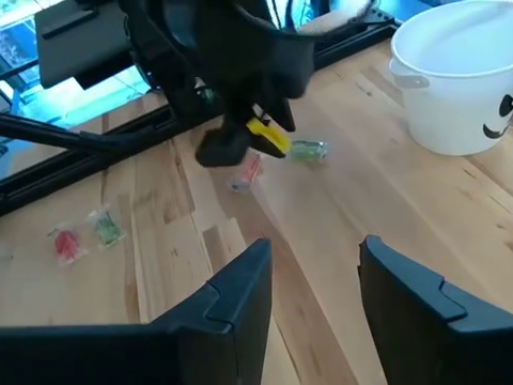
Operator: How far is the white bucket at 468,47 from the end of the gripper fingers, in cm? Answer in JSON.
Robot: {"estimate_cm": 40.9}
